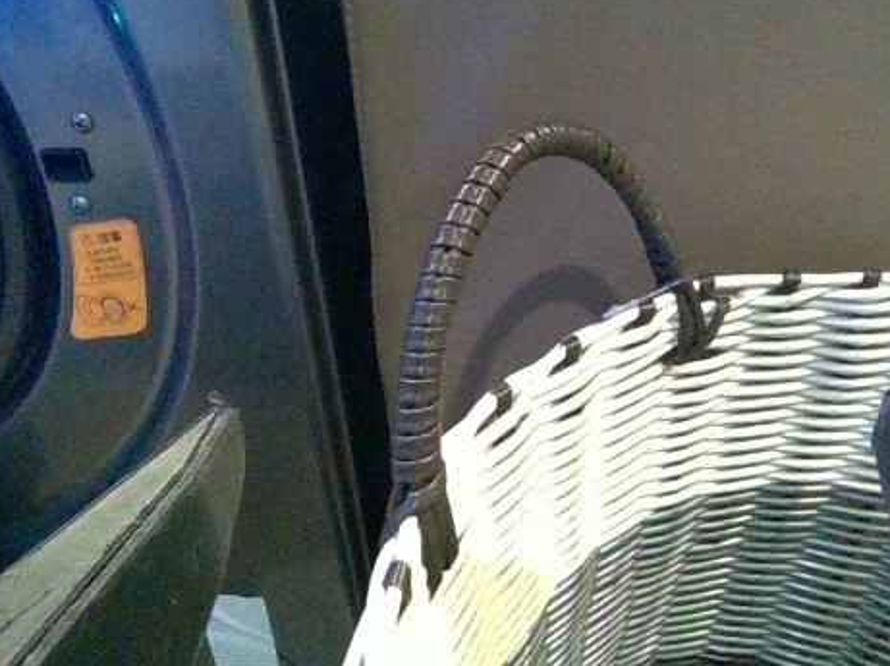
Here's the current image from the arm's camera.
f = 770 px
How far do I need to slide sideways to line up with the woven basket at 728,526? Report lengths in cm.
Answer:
11.1 centimeters right.
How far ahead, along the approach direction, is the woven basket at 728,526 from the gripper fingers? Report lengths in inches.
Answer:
Around 6.8 inches to go.
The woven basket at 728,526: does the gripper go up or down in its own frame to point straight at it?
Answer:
Move the gripper down.
